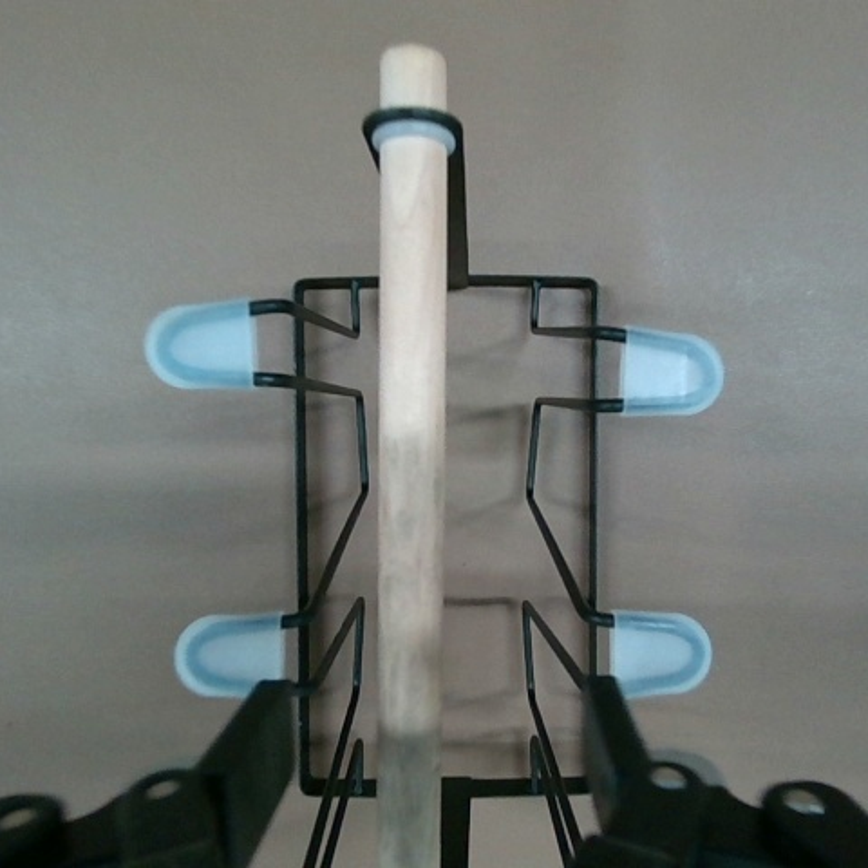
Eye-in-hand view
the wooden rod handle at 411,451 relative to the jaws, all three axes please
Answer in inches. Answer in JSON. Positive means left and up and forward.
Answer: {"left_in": 0.1, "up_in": 2.5, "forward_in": -1.0}
